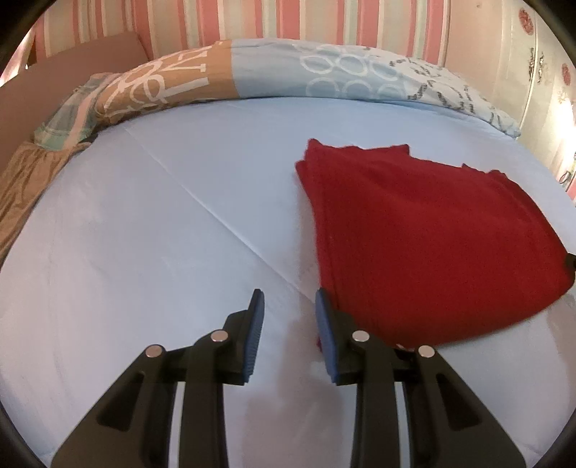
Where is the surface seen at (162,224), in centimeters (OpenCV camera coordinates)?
(-14.2, -1.3, 22.1)

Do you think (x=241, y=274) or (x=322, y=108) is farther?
(x=322, y=108)

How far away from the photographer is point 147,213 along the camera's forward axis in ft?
0.771

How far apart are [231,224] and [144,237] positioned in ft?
0.341

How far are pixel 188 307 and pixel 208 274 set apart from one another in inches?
1.39

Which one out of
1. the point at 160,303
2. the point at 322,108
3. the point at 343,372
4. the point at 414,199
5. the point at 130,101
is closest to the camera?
the point at 343,372

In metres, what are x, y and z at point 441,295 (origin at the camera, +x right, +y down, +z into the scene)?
(0.102, 0.040, 0.117)

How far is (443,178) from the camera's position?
0.217m

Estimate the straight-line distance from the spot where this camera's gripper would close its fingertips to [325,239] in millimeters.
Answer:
46

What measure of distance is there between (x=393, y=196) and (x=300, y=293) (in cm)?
12.0

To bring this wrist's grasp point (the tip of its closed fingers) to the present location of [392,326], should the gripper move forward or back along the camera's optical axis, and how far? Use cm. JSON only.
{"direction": "back", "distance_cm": 2.1}

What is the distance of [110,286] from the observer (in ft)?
0.545

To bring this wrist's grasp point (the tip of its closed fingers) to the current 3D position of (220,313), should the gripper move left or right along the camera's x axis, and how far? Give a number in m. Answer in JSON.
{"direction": "left", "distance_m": 0.052}

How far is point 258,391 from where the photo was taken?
120 mm

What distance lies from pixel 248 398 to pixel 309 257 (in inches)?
4.97

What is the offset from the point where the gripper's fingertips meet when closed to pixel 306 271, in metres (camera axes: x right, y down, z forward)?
(0.016, -0.005, 0.053)

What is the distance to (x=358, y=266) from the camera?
13.3 centimetres

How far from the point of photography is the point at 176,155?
33.0 centimetres

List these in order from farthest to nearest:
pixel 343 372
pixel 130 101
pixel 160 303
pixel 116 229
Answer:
1. pixel 130 101
2. pixel 116 229
3. pixel 160 303
4. pixel 343 372

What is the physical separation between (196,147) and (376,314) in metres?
0.373

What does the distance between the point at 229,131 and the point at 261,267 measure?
308 millimetres

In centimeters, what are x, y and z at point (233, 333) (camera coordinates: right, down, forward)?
(-2.1, 3.8, 7.8)

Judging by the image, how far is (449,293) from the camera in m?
0.118

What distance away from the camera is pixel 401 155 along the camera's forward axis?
0.876 feet

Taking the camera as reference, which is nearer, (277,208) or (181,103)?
(277,208)

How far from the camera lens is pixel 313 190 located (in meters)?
0.193

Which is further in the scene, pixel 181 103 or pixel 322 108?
pixel 181 103
